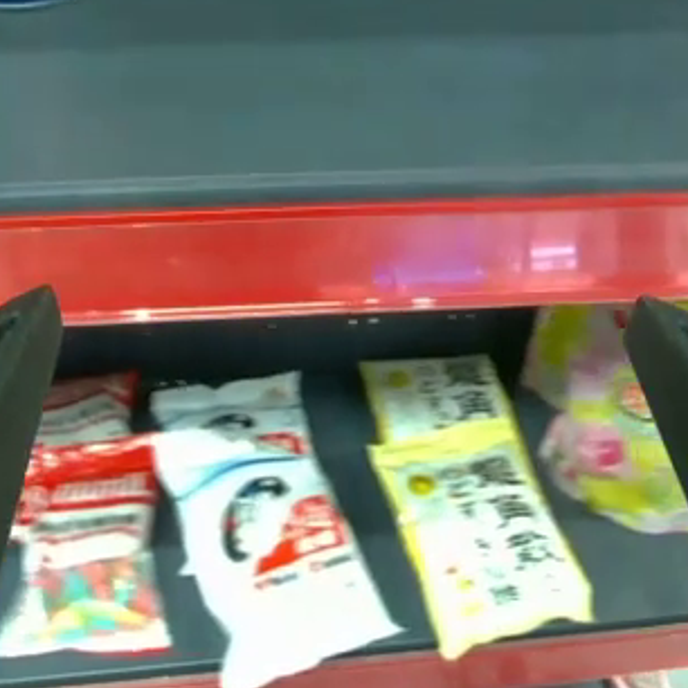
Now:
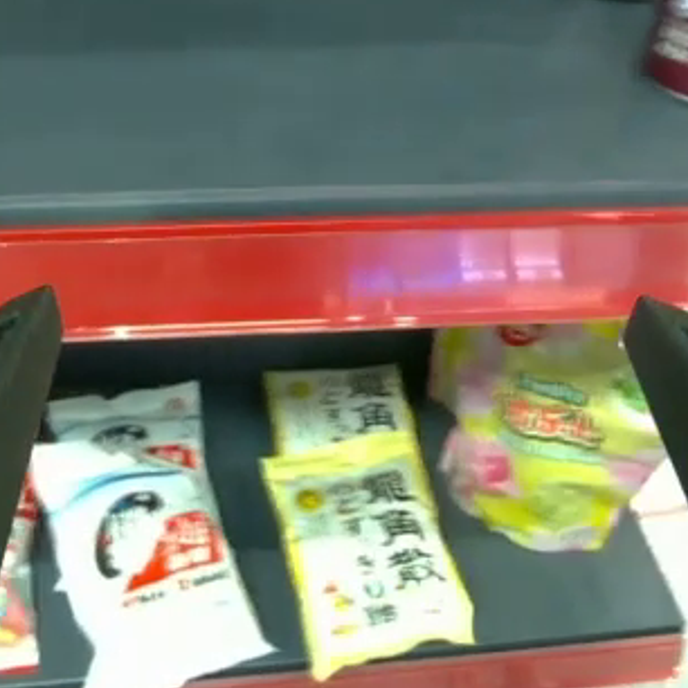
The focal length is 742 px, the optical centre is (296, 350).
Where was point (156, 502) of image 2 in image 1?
[281, 487]
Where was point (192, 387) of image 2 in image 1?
[290, 377]
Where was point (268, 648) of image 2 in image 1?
[396, 628]
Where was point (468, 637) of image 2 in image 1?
[588, 615]
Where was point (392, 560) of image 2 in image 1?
[509, 542]
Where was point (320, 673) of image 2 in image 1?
[448, 651]
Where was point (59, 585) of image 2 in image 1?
[186, 569]
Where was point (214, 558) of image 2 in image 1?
[340, 541]
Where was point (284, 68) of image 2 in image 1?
[492, 57]
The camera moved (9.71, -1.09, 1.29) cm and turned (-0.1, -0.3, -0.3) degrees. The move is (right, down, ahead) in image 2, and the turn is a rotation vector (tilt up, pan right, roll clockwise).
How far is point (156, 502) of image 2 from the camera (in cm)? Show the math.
In image 1: (281, 487)
Lens distortion: small
Corrected for the turn = (281, 487) rotated by (0.1, 0.3, 0.3) degrees = (284, 486)
Shift in x = 284 - 156 = 128 px
Pixels from centre = 284 - 296 = -12 px
Depth = (focal length * move right - pixels from centre * move ahead) / shift = (742 * 9.71 - (-12) * 1.29) / 128 = (7204.82 - (-15.48)) / 128 = 7220.3 / 128 = 56.4 cm
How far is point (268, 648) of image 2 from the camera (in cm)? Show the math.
In image 1: (396, 628)
Lens distortion: small
Corrected for the turn = (396, 628) rotated by (0.1, 0.3, 0.3) degrees = (398, 627)
Shift in x = 398 - 268 = 130 px
Pixels from centre = 398 - 296 = 102 px
Depth = (focal length * move right - pixels from centre * move ahead) / shift = (742 * 9.71 - 102 * 1.29) / 130 = (7204.82 - 131.58) / 130 = 7073.24 / 130 = 54.4 cm
